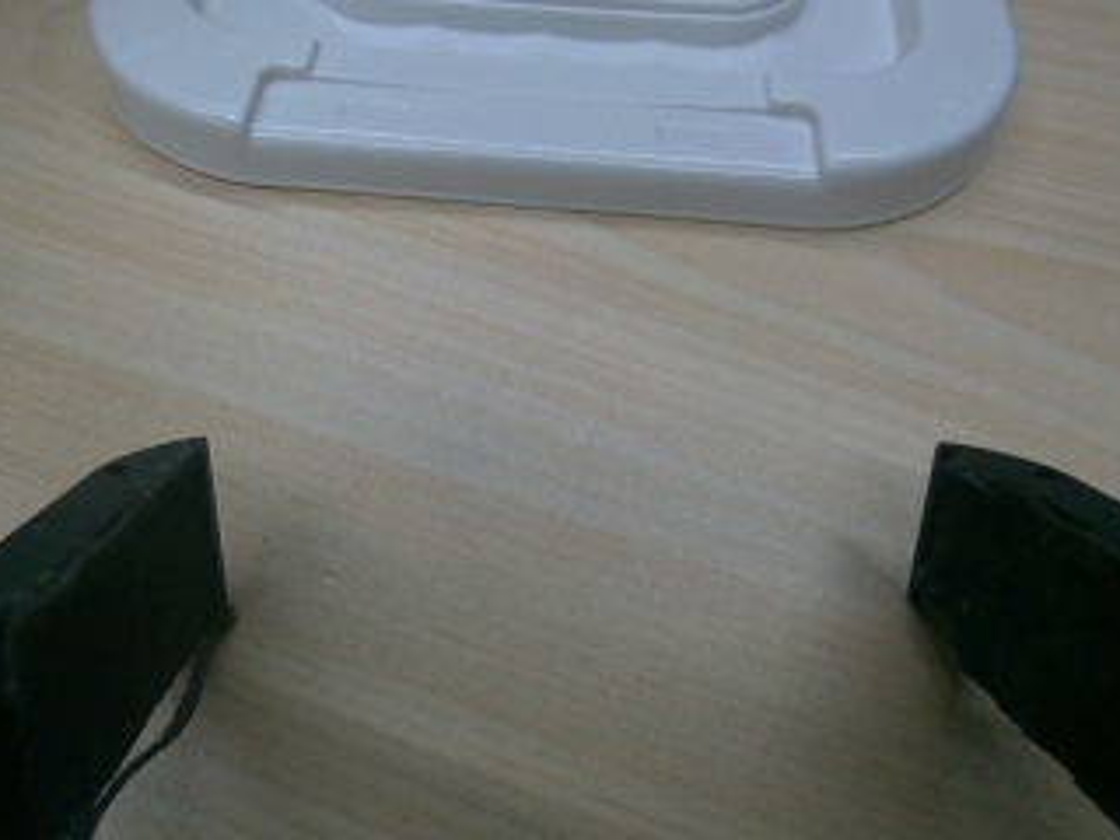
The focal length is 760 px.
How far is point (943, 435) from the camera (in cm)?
11.1
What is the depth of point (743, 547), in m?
0.10
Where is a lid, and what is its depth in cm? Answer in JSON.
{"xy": [565, 120], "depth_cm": 12.8}
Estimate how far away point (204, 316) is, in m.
0.12
